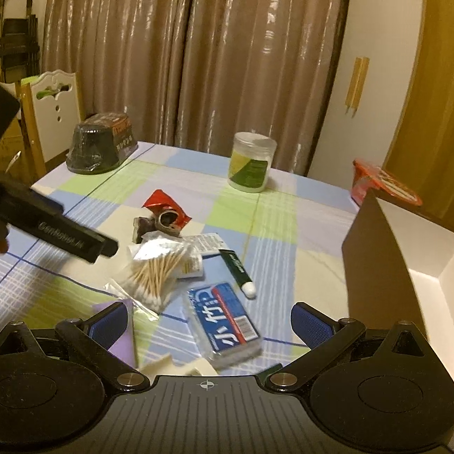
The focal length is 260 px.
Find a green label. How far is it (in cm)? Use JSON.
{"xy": [247, 172], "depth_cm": 46.8}
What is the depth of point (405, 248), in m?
0.355
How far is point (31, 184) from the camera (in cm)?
95.0
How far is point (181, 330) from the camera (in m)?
0.257
